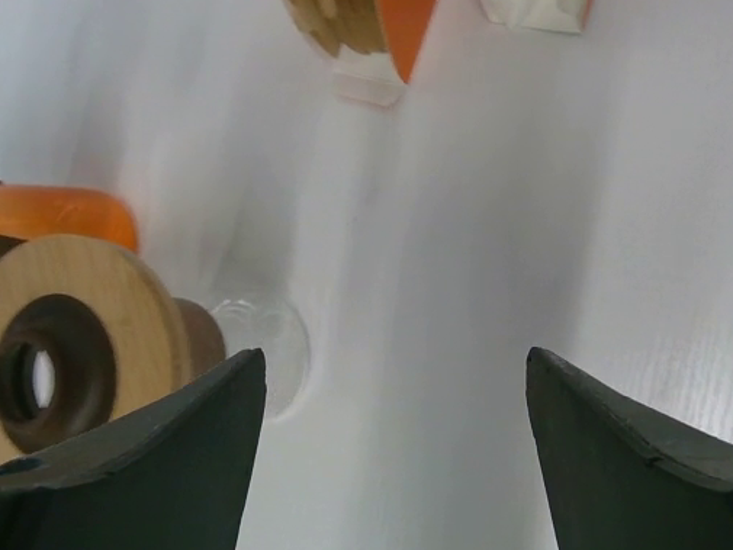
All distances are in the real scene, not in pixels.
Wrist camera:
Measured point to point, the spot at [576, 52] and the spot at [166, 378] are 10.6 inches apart.
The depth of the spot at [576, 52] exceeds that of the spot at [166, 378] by 3.6 inches.
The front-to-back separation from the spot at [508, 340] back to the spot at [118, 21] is 5.1 inches.
